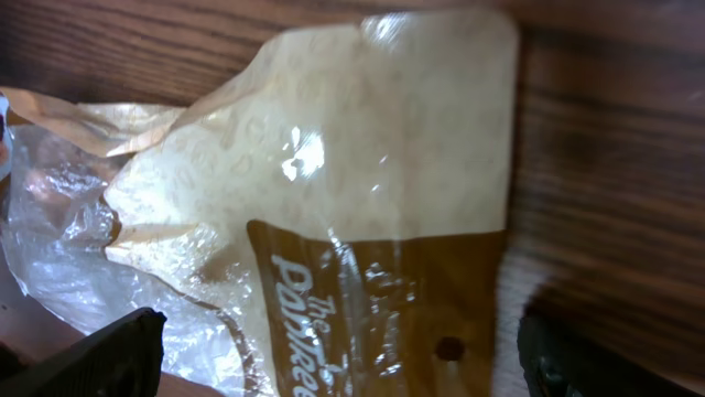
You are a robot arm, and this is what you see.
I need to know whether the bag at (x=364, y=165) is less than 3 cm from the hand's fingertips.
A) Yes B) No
B
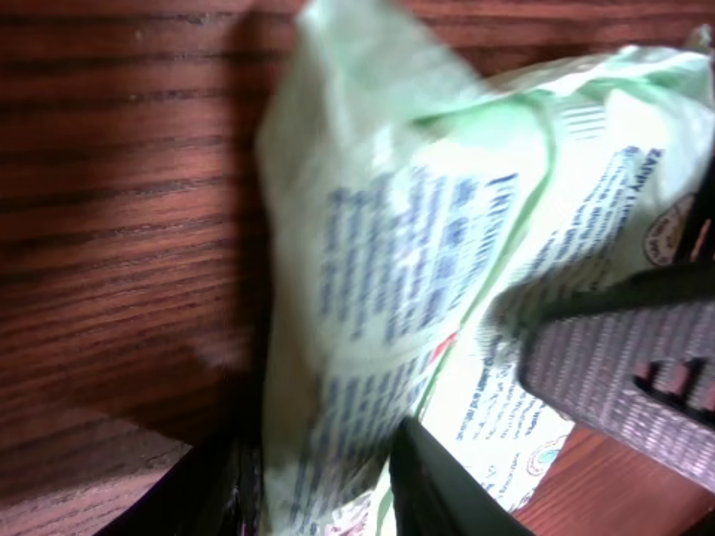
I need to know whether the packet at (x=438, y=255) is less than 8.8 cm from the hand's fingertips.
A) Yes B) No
A
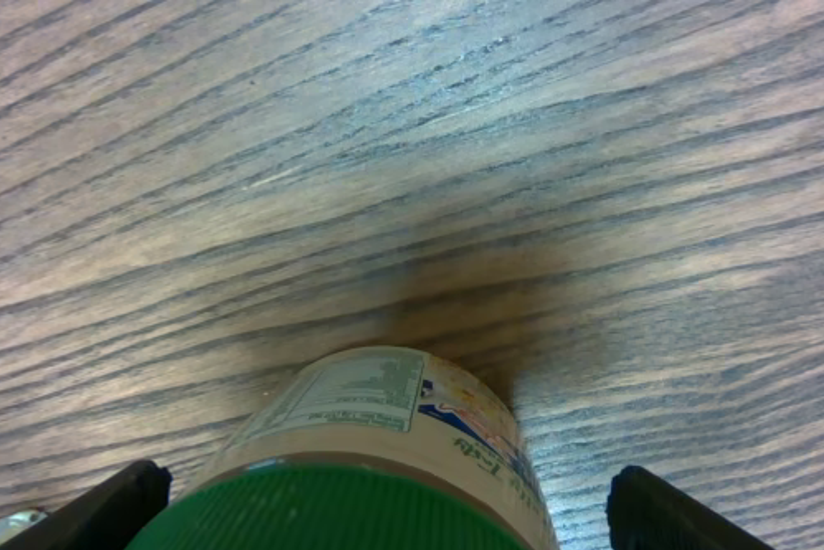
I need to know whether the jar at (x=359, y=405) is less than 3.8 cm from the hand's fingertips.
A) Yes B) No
A
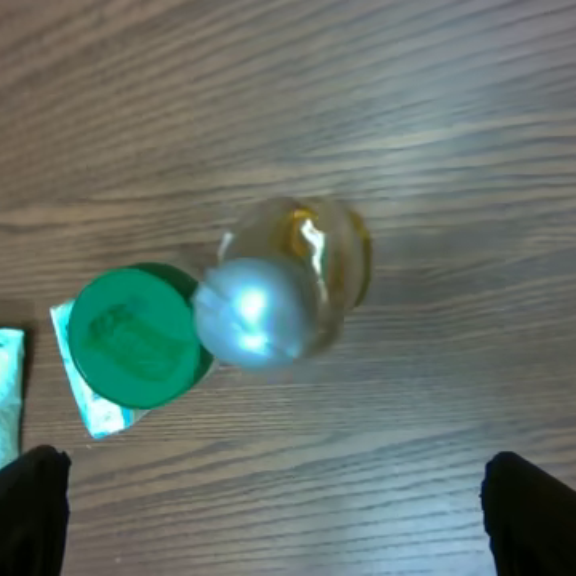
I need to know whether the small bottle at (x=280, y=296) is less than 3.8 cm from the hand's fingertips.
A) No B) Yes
A
